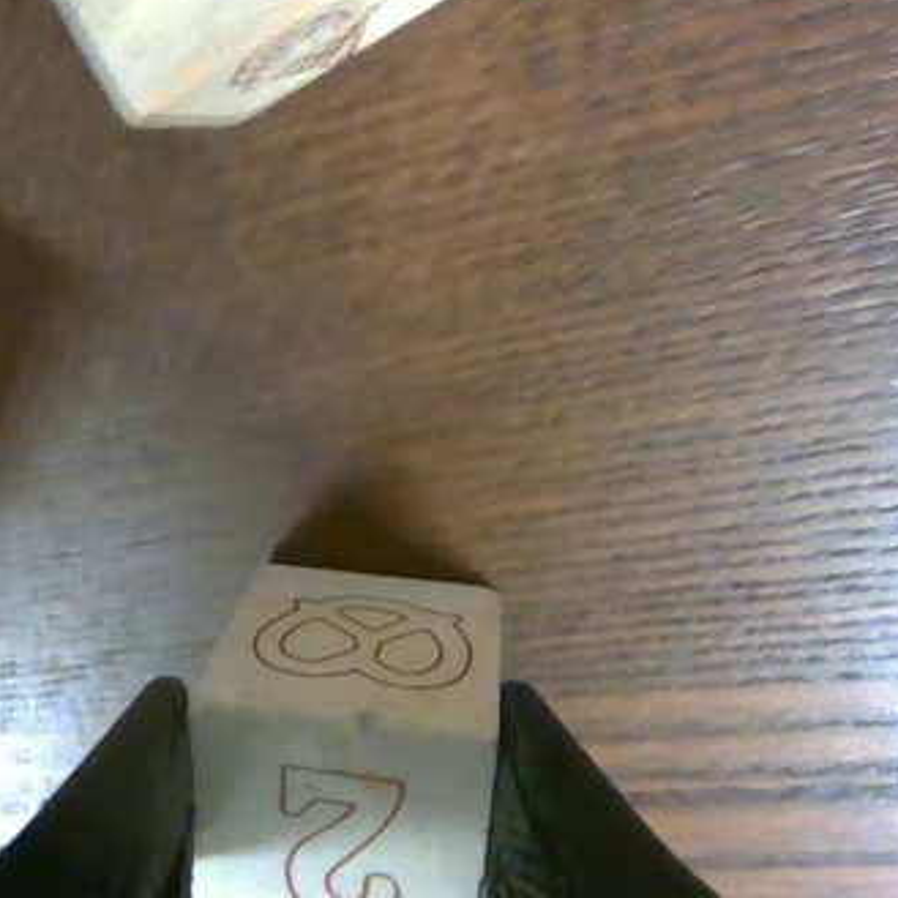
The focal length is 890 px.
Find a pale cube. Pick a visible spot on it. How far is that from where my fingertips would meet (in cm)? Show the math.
Where the fingertips would meet: at (334, 728), depth ≈ 9.5 cm
Pale cube: at (348, 702), depth ≈ 8.3 cm
Forward = object depth − fingertip depth = 8.3 − 9.5 = -1.2 cm
Right of the fingertips ≈ 0.1 cm
Down from the fingertips ≈ -0.7 cm
Total distance = √(forward² + right² + down²) = √((-1.2)² + 0.1² + (-0.7)²) = 1.4 cm
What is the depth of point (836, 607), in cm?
10.2
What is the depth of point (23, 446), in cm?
11.8
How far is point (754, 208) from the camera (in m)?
0.092
